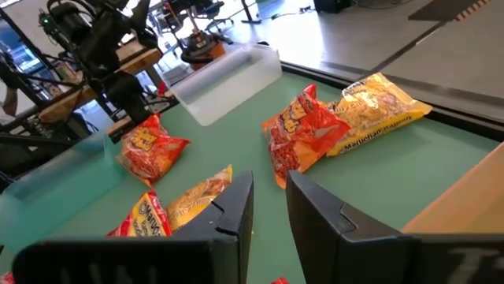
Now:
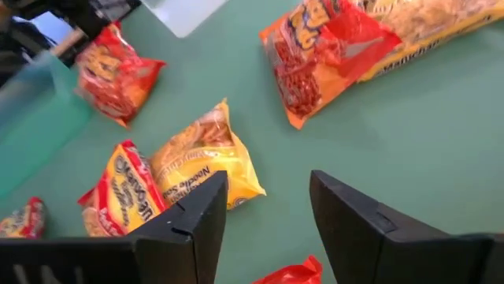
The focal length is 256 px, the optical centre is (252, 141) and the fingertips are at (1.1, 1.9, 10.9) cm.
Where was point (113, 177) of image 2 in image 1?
[136, 218]
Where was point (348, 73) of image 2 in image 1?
[318, 149]
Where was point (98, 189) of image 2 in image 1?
[121, 228]
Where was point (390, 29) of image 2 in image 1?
[344, 121]
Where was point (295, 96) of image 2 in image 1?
[281, 164]
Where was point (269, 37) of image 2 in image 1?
[268, 126]
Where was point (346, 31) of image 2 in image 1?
[316, 121]
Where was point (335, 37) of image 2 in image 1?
[309, 125]
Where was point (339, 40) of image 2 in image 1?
[311, 126]
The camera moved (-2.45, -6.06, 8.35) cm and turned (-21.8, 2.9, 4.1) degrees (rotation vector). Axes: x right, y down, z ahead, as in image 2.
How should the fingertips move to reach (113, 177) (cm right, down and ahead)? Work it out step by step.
Match in image 1: (136, 218)
Lens distortion: small
With the camera's turn undone = (136, 218) rotated by (21.8, -2.9, -4.1) degrees = (128, 127)
Disparity in y = 127 - 177 = -50 px
Pixels from centre = 127 - 141 = -14 px
Depth = (focal length * move down - pixels from centre * move ahead) / disparity = (256 * (-6.06) - (-14) * 8.35) / (-50) = (-1551.36 - (-116.9)) / (-50) = -1434.46 / (-50) = 28.7 cm
Right of the camera = (x - centre x) * depth / focal length = (113 - 252) * 28.7 / 256 = -15.6 cm
Down from the camera = (y - centre y) * depth / focal length = (177 - 141) * 28.7 / 256 = 4.0 cm
From the fingertips = (right, down, depth) - fingertips = (-15.6, 4.0, 28.7) - (1.1, 1.9, 10.9) = (-16.7, 2.1, 17.8) cm
Between the fingers? no
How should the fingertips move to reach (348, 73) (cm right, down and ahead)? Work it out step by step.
Match in image 1: (318, 149)
Lens distortion: small
With the camera's turn undone = (318, 149) rotated by (21.8, -2.9, -4.1) degrees = (305, 44)
Disparity in x = 305 - 348 = -43 px
Pixels from centre = 305 - 252 = 53 px
Depth = (focal length * move right - pixels from centre * move ahead) / disparity = (256 * (-2.45) - 53 * 8.35) / (-43) = (-627.2 - 442.55) / (-43) = -1069.75 / (-43) = 24.9 cm
Right of the camera = (x - centre x) * depth / focal length = (348 - 252) * 24.9 / 256 = 9.3 cm
Down from the camera = (y - centre y) * depth / focal length = (73 - 141) * 24.9 / 256 = -6.6 cm
From the fingertips = (right, down, depth) - fingertips = (9.3, -6.6, 24.9) - (1.1, 1.9, 10.9) = (8.2, -8.5, 14.0) cm
Between the fingers? no
